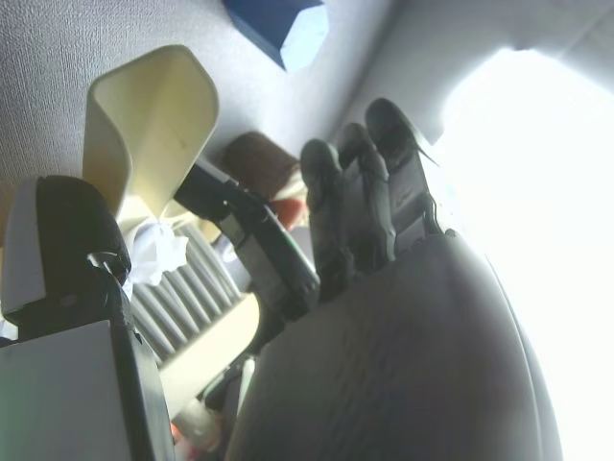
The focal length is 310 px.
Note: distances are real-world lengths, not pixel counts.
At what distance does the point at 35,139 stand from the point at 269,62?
0.13m

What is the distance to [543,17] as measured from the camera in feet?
0.75

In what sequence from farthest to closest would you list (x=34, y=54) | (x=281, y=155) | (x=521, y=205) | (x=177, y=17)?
(x=521, y=205) → (x=281, y=155) → (x=177, y=17) → (x=34, y=54)

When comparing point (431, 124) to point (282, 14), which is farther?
point (431, 124)

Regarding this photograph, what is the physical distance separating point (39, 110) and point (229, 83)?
9.7cm

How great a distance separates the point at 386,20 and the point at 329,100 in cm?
8.2

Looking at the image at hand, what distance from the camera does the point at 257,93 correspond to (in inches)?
8.28

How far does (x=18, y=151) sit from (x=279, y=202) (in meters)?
0.13

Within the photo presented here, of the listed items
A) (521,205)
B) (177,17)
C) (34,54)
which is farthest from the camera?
(521,205)

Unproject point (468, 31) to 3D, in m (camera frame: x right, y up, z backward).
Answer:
(0.117, 0.179, -0.261)

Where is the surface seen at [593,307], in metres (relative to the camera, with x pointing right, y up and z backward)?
(0.249, -0.059, -0.293)

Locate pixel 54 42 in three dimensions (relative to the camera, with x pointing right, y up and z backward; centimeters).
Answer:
(-9.2, 6.8, -10.3)

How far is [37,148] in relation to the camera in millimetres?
122

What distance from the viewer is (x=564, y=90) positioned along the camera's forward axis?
0.782ft

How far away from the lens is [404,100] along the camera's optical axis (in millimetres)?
313

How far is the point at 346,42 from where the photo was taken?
0.831 feet

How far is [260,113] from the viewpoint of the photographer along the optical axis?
8.92 inches

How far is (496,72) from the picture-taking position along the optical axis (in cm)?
26.1

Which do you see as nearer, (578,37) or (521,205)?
(578,37)

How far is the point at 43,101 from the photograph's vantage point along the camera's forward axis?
11.3 cm

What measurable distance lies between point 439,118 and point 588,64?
114mm

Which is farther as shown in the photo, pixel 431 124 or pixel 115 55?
pixel 431 124

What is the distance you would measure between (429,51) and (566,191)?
0.17 m
